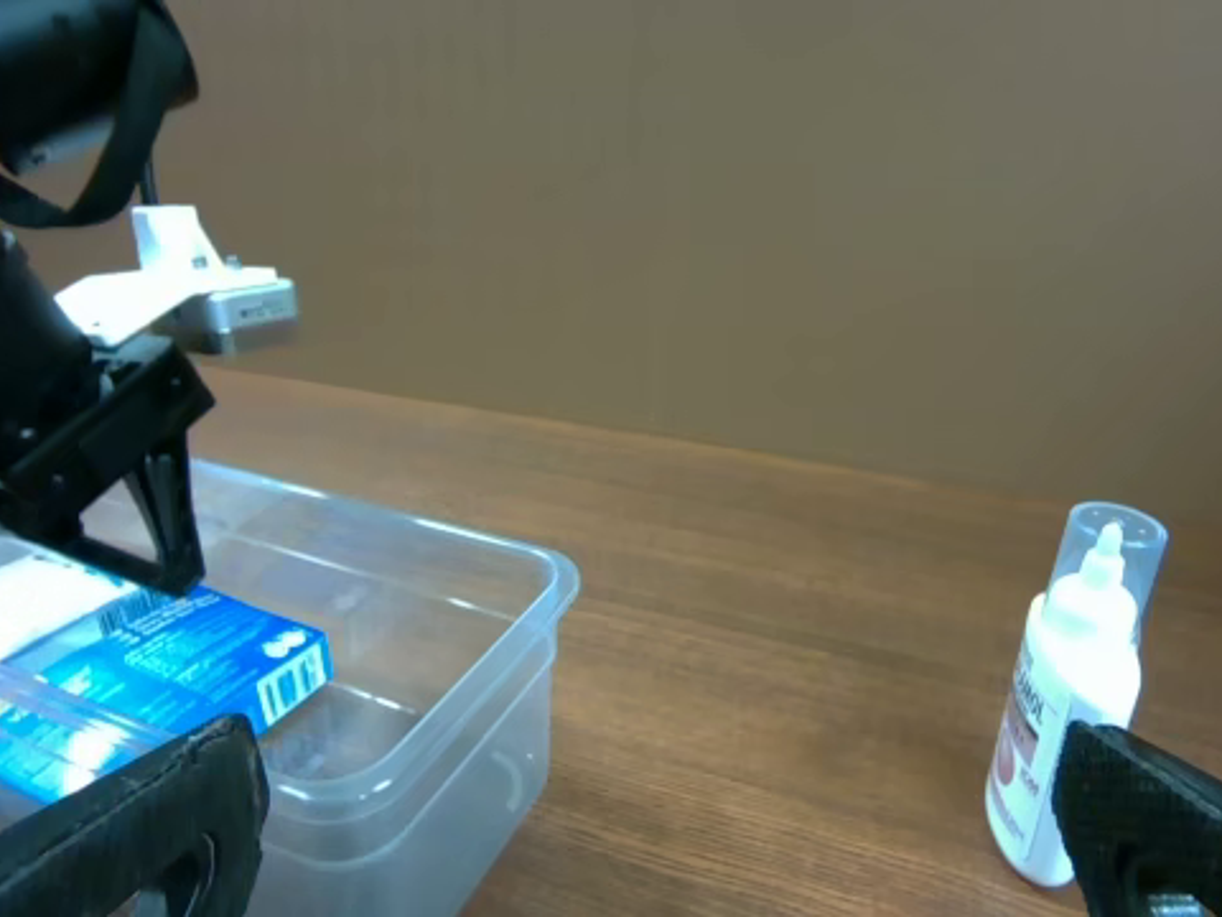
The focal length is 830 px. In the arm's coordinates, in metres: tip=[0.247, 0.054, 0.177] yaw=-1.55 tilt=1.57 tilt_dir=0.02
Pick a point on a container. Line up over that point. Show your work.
Container: at (462, 701)
Where the gripper would land: below the picture
Offset right in the picture: about -0.058 m
Offset up in the picture: about 0.111 m
Picture right, in the arm's axes = (cos(yaw), sin(yaw)) = (cos(-1.55), sin(-1.55)) = (0.021, -1.000)
Picture up, in the arm's axes = (-sin(yaw), cos(yaw)) = (1.000, 0.021)
Move = offset right * picture right + offset up * picture up = -0.058 * (0.021, -1.000) + 0.111 * (1.000, 0.021) = (0.110, 0.060) m
New position = tip + move = (0.247, 0.054) + (0.110, 0.060) = (0.357, 0.114) m
Length of the move = sqrt(0.110^2 + 0.060^2) = 0.125 m
Lined up before moving (within 0.02 m)? 0.125 >= 0.02, so no
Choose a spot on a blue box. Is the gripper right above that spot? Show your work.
Blue box: at (179, 668)
Where the gripper would land: below the picture
Offset right in the picture: about -0.195 m
Offset up in the picture: about 0.192 m
Picture right, in the arm's axes = (cos(yaw), sin(yaw)) = (cos(-1.55), sin(-1.55)) = (0.021, -1.000)
Picture up, in the arm's axes = (-sin(yaw), cos(yaw)) = (1.000, 0.021)
Move = offset right * picture right + offset up * picture up = -0.195 * (0.021, -1.000) + 0.192 * (1.000, 0.021) = (0.188, 0.199) m
New position = tip + move = (0.247, 0.054) + (0.188, 0.199) = (0.435, 0.253) m
Length of the move = sqrt(0.188^2 + 0.199^2) = 0.274 m
Lined up (within 0.02 m)? 0.274 >= 0.02, so no
